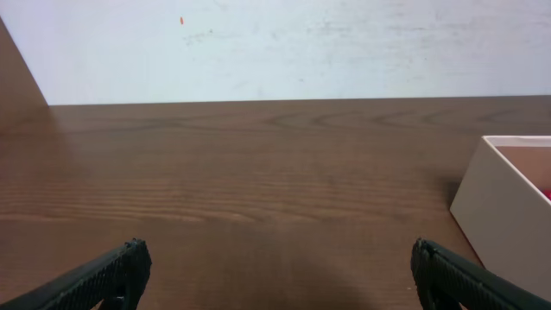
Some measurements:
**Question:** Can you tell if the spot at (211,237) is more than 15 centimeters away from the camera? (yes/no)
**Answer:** Yes

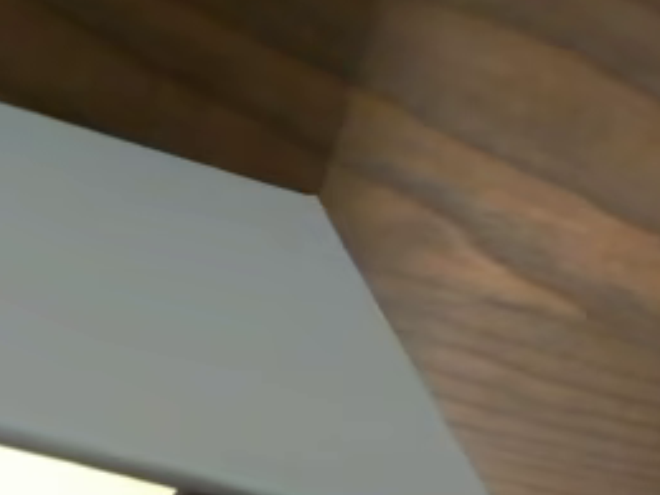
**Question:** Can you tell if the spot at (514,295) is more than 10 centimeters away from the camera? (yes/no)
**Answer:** Yes

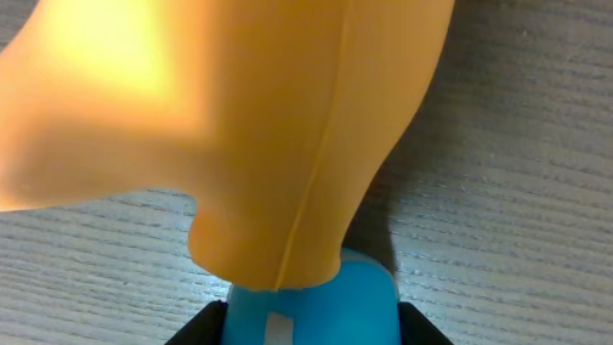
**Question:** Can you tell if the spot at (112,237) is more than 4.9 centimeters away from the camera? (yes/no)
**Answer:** Yes

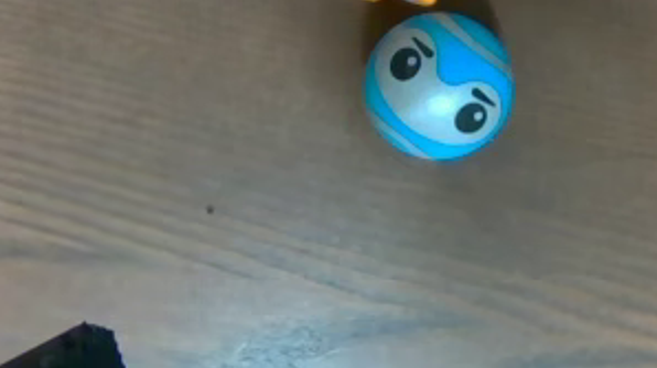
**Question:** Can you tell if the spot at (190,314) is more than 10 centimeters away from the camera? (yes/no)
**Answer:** Yes

